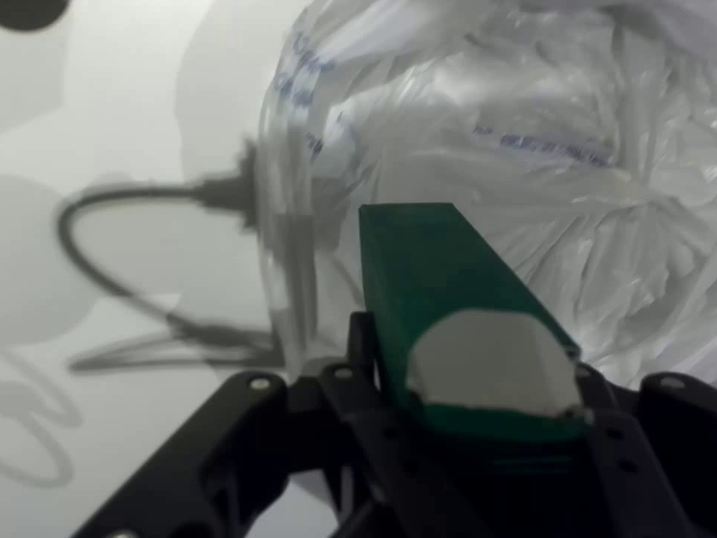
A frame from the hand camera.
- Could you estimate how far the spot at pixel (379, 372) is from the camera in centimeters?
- 14.2 centimetres.
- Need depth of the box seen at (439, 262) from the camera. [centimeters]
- 15.8 centimetres.
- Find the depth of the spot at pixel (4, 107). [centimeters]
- 23.1 centimetres.
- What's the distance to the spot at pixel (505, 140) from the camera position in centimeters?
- 26.5 centimetres.
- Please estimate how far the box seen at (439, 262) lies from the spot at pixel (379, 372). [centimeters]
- 3.7 centimetres.
